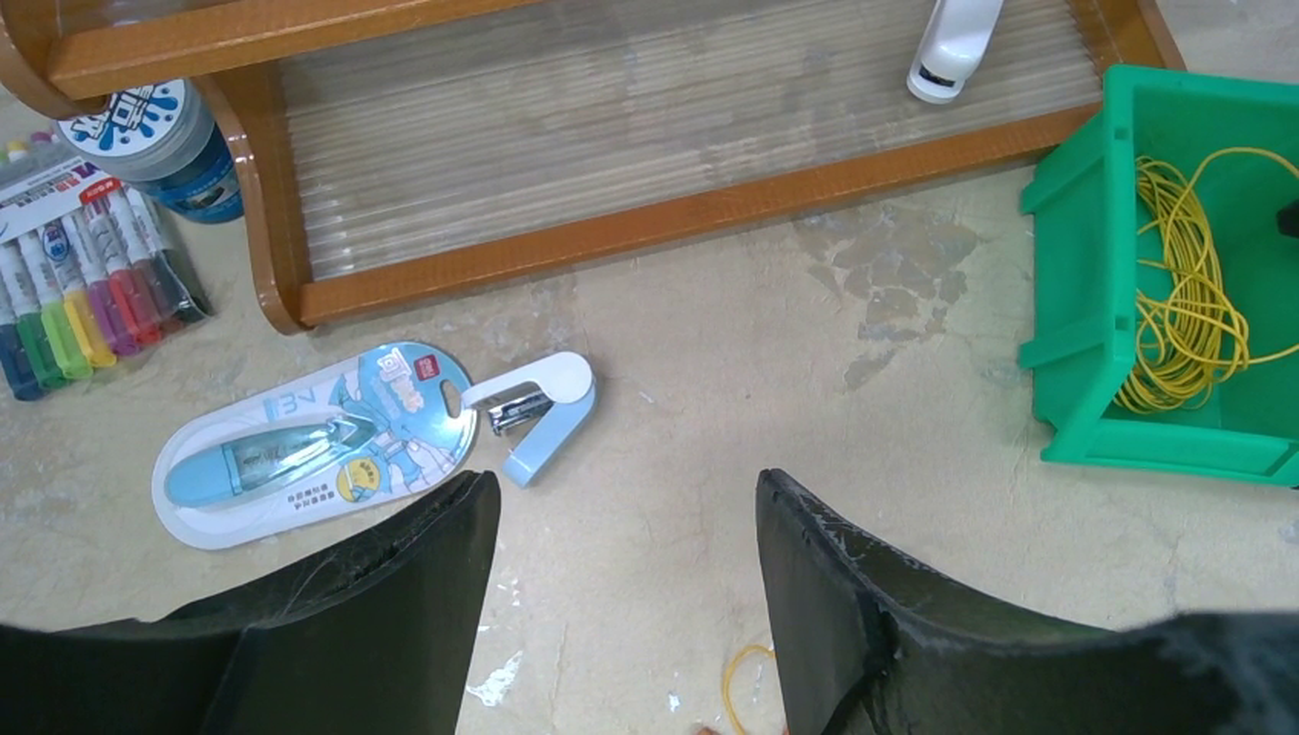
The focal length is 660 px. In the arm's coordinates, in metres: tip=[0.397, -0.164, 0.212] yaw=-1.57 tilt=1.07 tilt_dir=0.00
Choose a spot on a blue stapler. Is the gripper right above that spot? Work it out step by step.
Blue stapler: at (539, 406)
Going straight down, the gripper lands at: (639, 513)
Error right in the picture ≈ -0.049 m
Error up in the picture ≈ 0.051 m
Picture right, in the arm's axes = (cos(yaw), sin(yaw)) = (cos(-1.57), sin(-1.57)) = (0.001, -1.000)
Picture up, in the arm's axes = (-sin(yaw), cos(yaw)) = (1.000, 0.001)
Move = error right * picture right + error up * picture up = -0.049 * (0.001, -1.000) + 0.051 * (1.000, 0.001) = (0.051, 0.049) m
Goal = tip + move = (0.397, -0.164) + (0.051, 0.049) = (0.448, -0.115) m
Distance to move = sqrt(0.051^2 + 0.049^2) = 0.071 m
Lined up (within 0.02 m)? 0.071 >= 0.02, so no
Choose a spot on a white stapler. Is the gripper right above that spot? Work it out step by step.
White stapler: at (953, 46)
Going straight down, the gripper lands at: (639, 513)
Error right in the picture ≈ 0.155 m
Error up in the picture ≈ 0.227 m
Picture right, in the arm's axes = (cos(yaw), sin(yaw)) = (cos(-1.57), sin(-1.57)) = (0.001, -1.000)
Picture up, in the arm's axes = (-sin(yaw), cos(yaw)) = (1.000, 0.001)
Move = error right * picture right + error up * picture up = 0.155 * (0.001, -1.000) + 0.227 * (1.000, 0.001) = (0.227, -0.155) m
Goal = tip + move = (0.397, -0.164) + (0.227, -0.155) = (0.624, -0.319) m
Distance to move = sqrt(0.227^2 + (-0.155)^2) = 0.275 m
Lined up (within 0.02 m)? 0.275 >= 0.02, so no
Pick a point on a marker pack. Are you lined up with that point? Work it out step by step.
Marker pack: at (85, 291)
Going straight down, the gripper lands at: (639, 513)
Error right in the picture ≈ -0.293 m
Error up in the picture ≈ 0.110 m
Picture right, in the arm's axes = (cos(yaw), sin(yaw)) = (cos(-1.57), sin(-1.57)) = (0.001, -1.000)
Picture up, in the arm's axes = (-sin(yaw), cos(yaw)) = (1.000, 0.001)
Move = error right * picture right + error up * picture up = -0.293 * (0.001, -1.000) + 0.110 * (1.000, 0.001) = (0.110, 0.293) m
Goal = tip + move = (0.397, -0.164) + (0.110, 0.293) = (0.507, 0.129) m
Distance to move = sqrt(0.110^2 + 0.293^2) = 0.313 m
Lined up (within 0.02 m)? 0.313 >= 0.02, so no
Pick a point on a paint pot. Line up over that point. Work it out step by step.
Paint pot: at (153, 130)
Going straight down, the gripper lands at: (639, 513)
Error right in the picture ≈ -0.225 m
Error up in the picture ≈ 0.167 m
Picture right, in the arm's axes = (cos(yaw), sin(yaw)) = (cos(-1.57), sin(-1.57)) = (0.001, -1.000)
Picture up, in the arm's axes = (-sin(yaw), cos(yaw)) = (1.000, 0.001)
Move = error right * picture right + error up * picture up = -0.225 * (0.001, -1.000) + 0.167 * (1.000, 0.001) = (0.167, 0.225) m
Goal = tip + move = (0.397, -0.164) + (0.167, 0.225) = (0.564, 0.061) m
Distance to move = sqrt(0.167^2 + 0.225^2) = 0.280 m
Lined up before moving (within 0.02 m)? 0.280 >= 0.02, so no
